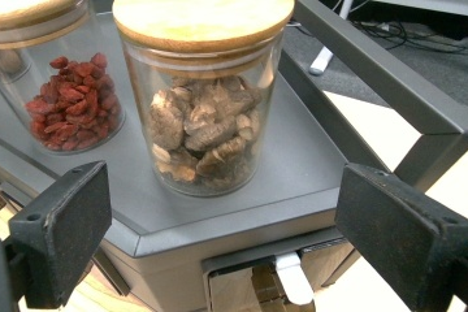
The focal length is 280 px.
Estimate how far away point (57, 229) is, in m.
0.07
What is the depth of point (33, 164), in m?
0.17
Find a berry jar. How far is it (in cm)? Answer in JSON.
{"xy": [69, 98], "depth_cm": 15.4}
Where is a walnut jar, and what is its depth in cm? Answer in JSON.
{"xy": [203, 122], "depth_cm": 11.3}
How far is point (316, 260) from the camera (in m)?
0.15
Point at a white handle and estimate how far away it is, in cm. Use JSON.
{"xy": [290, 276], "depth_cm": 13.6}
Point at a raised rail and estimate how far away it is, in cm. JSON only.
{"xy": [377, 78], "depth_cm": 13.0}
